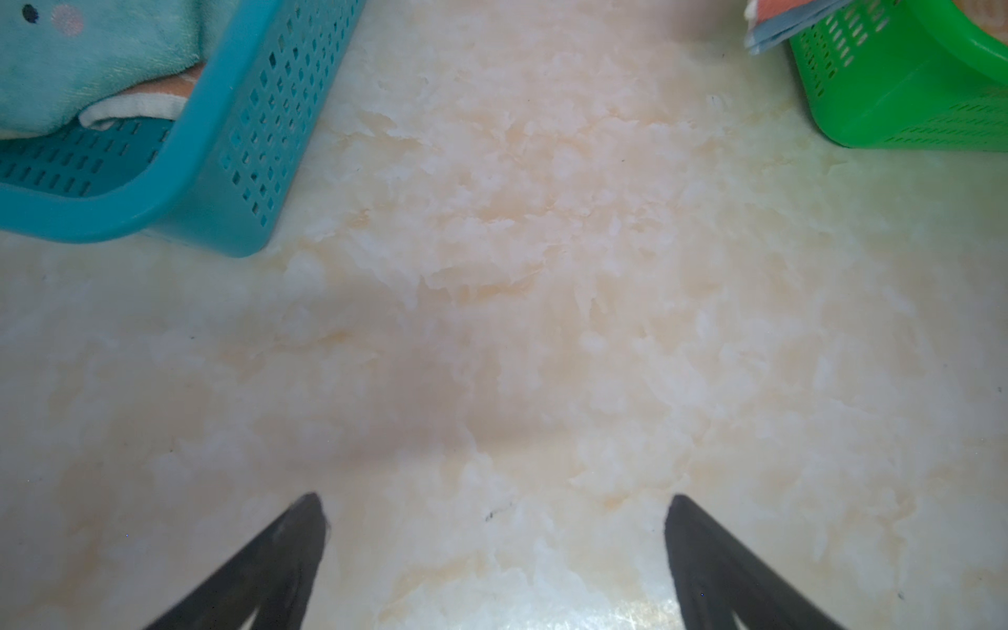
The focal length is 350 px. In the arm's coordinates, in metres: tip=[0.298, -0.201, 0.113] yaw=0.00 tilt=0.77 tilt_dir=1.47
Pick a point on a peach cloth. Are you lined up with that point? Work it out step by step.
Peach cloth: at (174, 85)
Going straight down, the gripper lands at: (469, 472)
Gap right in the picture ≈ -0.184 m
Gap up in the picture ≈ 0.208 m
Picture right, in the arm's axes = (cos(yaw), sin(yaw)) = (cos(0.00), sin(0.00)) = (1.000, 0.000)
Picture up, in the arm's axes = (-sin(yaw), cos(yaw)) = (0.000, 1.000)
Move = gap right * picture right + gap up * picture up = -0.184 * (1.000, 0.000) + 0.208 * (0.000, 1.000) = (-0.184, 0.208) m
Target = tip + move = (0.298, -0.201) + (-0.184, 0.208) = (0.114, 0.007) m
Length of the move = sqrt((-0.184)^2 + 0.208^2) = 0.278 m
Lined up (within 0.02 m)? 0.278 >= 0.02, so no
